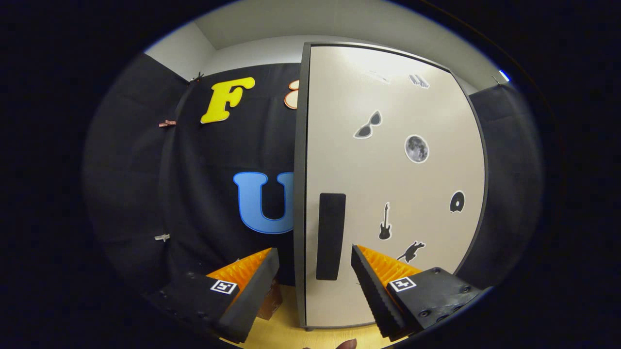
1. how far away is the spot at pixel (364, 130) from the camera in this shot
0.215 m
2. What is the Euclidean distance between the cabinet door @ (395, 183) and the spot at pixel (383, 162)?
0.041 m
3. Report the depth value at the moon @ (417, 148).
0.212 m
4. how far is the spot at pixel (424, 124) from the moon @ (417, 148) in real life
0.061 m
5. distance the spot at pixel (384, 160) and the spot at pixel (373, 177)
0.034 m
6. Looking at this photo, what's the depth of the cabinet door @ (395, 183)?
0.211 m
